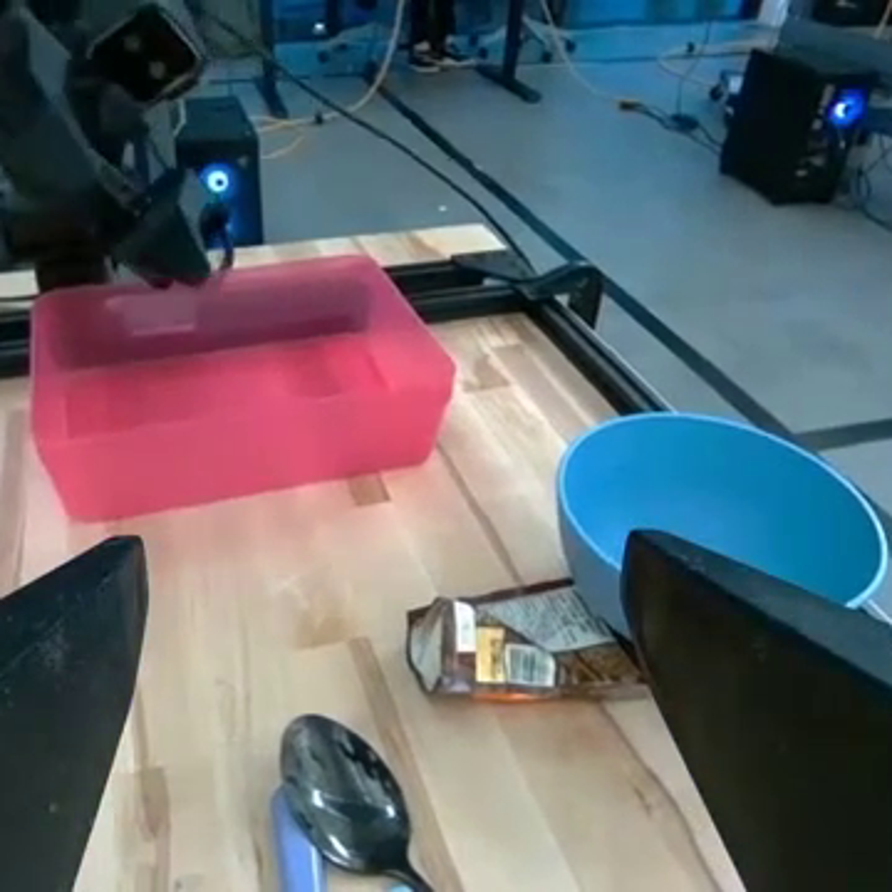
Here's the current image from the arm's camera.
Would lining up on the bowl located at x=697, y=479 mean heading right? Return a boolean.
true
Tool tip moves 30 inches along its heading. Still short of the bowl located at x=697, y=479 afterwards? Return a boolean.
false
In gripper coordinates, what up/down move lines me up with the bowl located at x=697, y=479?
down: 4.9 inches
